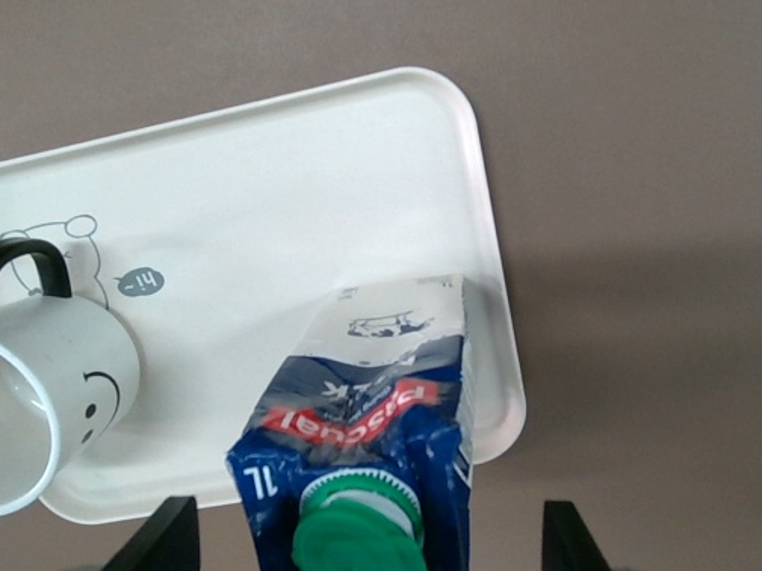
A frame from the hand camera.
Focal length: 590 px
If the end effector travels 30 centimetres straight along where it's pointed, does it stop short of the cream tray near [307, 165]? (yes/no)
no
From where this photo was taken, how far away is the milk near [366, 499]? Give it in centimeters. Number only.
13.9
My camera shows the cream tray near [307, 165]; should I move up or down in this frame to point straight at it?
up
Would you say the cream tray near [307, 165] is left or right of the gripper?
left
